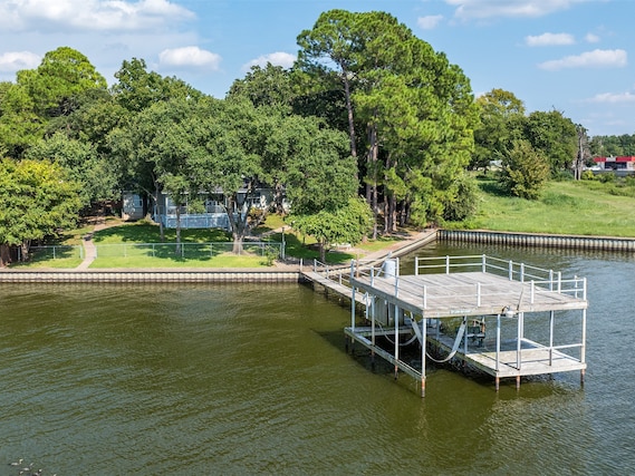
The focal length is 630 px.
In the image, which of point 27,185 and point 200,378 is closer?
point 200,378

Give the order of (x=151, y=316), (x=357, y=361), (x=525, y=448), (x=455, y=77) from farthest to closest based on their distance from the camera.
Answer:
(x=455, y=77) → (x=151, y=316) → (x=357, y=361) → (x=525, y=448)

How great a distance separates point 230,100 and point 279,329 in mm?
32278

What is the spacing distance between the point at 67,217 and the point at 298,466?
3643cm

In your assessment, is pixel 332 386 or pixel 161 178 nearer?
pixel 332 386

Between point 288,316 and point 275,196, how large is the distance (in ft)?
62.4

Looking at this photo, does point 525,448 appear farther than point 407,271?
No

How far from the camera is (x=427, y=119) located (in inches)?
2316

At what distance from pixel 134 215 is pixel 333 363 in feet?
152

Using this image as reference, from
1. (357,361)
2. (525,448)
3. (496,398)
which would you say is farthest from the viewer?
(357,361)

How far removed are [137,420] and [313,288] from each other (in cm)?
2203

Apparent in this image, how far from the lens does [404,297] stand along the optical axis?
25.5 metres

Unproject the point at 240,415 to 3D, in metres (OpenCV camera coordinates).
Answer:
(-2.76, 6.37, 22.62)

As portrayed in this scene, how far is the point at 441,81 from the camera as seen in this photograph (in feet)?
211

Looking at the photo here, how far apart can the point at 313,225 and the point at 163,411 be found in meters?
23.7

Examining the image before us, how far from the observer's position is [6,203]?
45.6 meters

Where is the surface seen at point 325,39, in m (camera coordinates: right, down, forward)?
(0.70, -17.67, 55.93)

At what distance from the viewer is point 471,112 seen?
70658 mm

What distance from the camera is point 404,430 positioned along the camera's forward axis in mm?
21210

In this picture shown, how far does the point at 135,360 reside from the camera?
28.8 meters

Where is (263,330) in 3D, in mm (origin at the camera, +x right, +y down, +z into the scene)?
(-2815, 4874, 33159)

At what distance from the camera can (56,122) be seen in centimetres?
6916

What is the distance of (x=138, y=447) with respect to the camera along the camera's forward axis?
67.0ft
